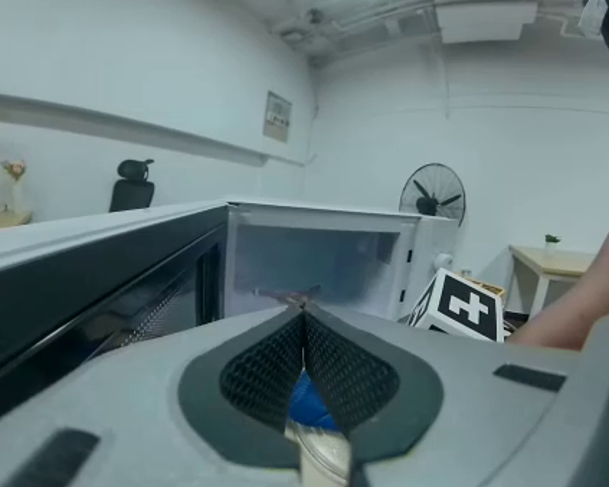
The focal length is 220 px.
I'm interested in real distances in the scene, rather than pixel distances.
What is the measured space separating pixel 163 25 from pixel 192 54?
36.1cm

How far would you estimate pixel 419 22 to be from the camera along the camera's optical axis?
5.114 feet

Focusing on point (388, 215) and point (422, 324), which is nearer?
point (422, 324)

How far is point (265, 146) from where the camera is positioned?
2278 mm

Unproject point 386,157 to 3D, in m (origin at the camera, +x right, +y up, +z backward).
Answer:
(0.946, 0.942, -2.255)

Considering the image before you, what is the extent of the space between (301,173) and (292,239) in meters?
2.521

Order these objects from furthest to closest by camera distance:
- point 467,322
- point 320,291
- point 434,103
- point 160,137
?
1. point 434,103
2. point 160,137
3. point 320,291
4. point 467,322

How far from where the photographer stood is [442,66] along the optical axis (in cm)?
168.9

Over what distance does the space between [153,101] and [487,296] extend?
6.756ft

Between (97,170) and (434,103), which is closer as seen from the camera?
(97,170)

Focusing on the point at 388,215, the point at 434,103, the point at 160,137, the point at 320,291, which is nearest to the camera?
the point at 388,215

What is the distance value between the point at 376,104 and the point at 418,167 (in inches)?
37.39

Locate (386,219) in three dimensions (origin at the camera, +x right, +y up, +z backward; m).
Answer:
(0.137, 0.037, -0.352)

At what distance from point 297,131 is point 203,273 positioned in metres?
2.808

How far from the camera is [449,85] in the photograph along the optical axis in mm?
1708

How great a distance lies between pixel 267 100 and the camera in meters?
2.089

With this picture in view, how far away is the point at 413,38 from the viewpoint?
1734mm

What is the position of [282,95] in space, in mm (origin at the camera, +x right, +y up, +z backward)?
(-255, 1790, -2245)

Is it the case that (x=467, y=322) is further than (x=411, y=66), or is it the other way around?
(x=411, y=66)

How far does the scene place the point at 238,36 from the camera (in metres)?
1.541

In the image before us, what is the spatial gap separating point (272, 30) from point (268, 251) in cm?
278.7

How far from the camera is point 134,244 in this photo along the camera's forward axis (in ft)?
0.257

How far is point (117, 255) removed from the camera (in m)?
0.068
